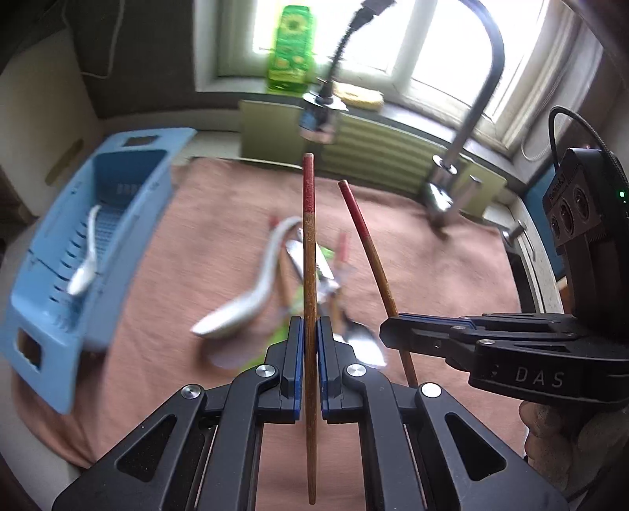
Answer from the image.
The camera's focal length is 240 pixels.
> checking depth order, the pink towel at x=220, y=236 or the white spoon at x=244, y=305 nearer the camera? Tell me briefly.
The white spoon, I think.
> Which is the more distant of pixel x=134, y=398 and pixel x=146, y=173? Answer in a sentence.
Pixel x=146, y=173 is the more distant one.
> Order pixel x=385, y=96 and pixel x=309, y=60 by distance to the camera: which is closest? Answer in a sentence.
Pixel x=309, y=60 is the nearer one.
> What's the distance from my viewpoint to the tap at x=440, y=196? Tell me briefly.
About 29.8 centimetres from the camera.
> Could you estimate how far pixel x=219, y=82 is from the camera? Answer in a sentence.
Its depth is about 37.8 centimetres.
> Please report the distance between the lens and pixel x=401, y=126. Answer in a sentence.
I'd say 38.8 centimetres.
> So is pixel x=357, y=84 further from the camera than 25 centimetres, would you say? Yes or no?
Yes
